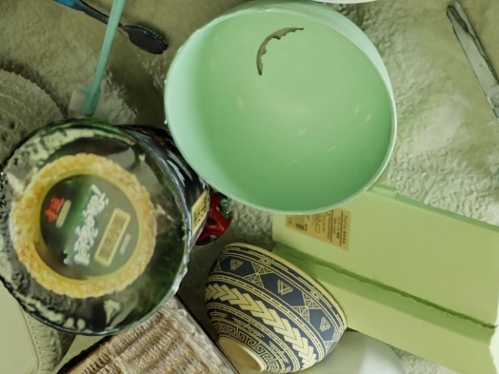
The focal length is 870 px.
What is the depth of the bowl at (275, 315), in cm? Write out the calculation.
Edges: (207, 311), (343, 312)
Physical size ~ 10.3 cm
Size in the image = sqrt((343 - 207)**2 + (312 - 311)**2) = 136 px
Depth = focal length * physical size / size in the image = 870 * 10.3 / 136 = 65.9 cm
